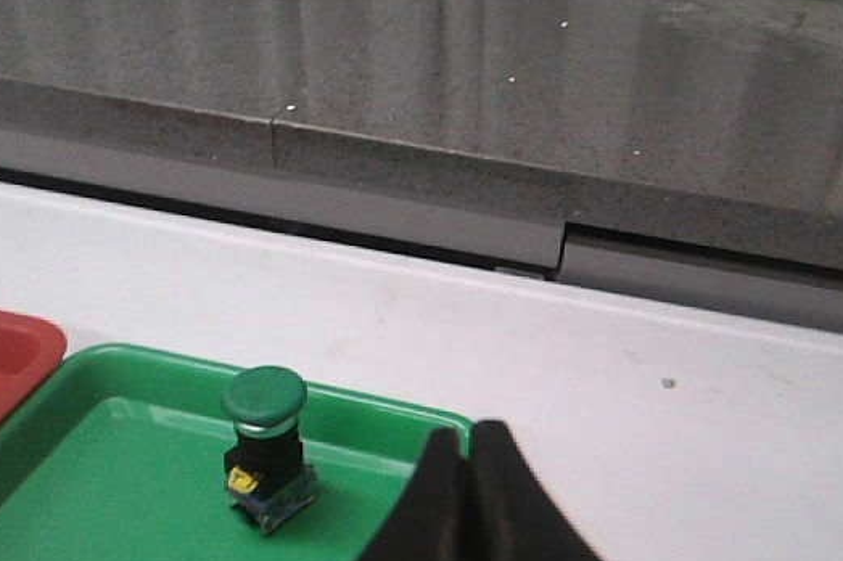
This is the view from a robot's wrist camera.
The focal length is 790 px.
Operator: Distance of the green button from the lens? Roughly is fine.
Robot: 368 millimetres
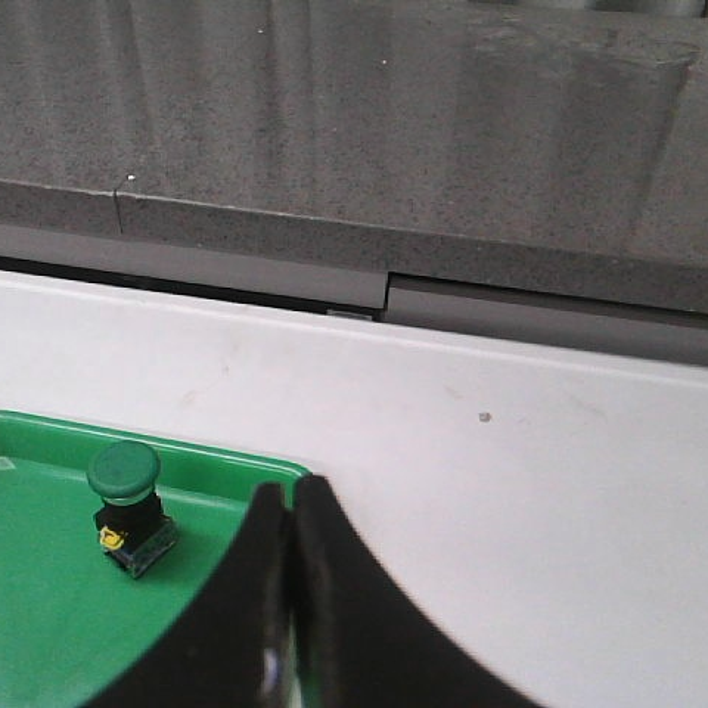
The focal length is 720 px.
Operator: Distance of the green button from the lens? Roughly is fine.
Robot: 389 millimetres
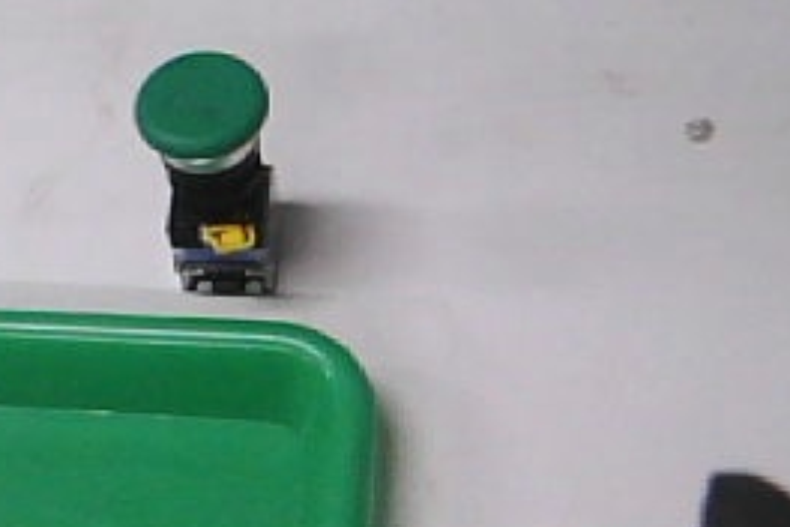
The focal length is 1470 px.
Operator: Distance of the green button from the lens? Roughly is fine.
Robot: 412 millimetres
